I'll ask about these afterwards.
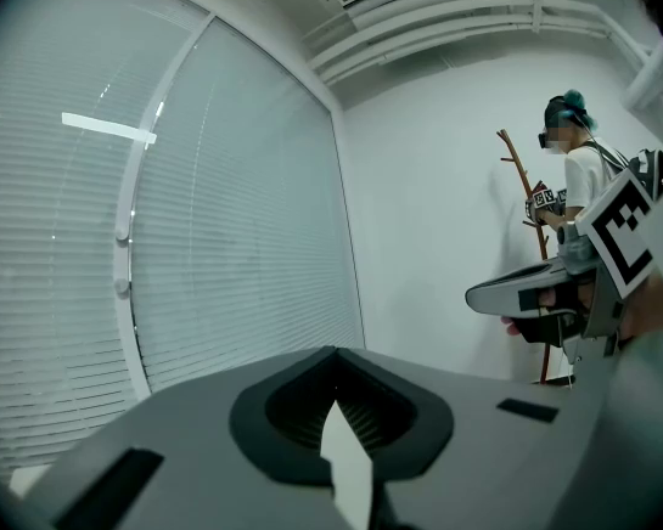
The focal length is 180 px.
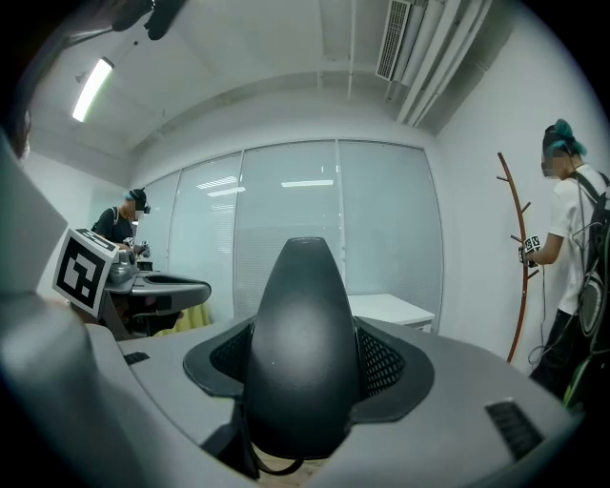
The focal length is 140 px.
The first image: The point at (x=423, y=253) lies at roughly 104.1 centimeters from the camera.
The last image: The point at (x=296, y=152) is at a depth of 137.1 centimeters.
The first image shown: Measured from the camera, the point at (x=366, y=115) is 130.0 centimeters away.
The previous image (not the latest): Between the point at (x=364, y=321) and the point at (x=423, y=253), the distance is 55.5 centimeters.
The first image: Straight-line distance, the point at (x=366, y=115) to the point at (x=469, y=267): 145.3 centimeters.
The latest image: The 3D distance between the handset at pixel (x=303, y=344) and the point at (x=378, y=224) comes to 134.4 centimeters.
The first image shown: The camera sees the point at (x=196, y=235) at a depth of 41.0 centimeters.
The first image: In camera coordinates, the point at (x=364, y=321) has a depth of 109.1 centimeters.
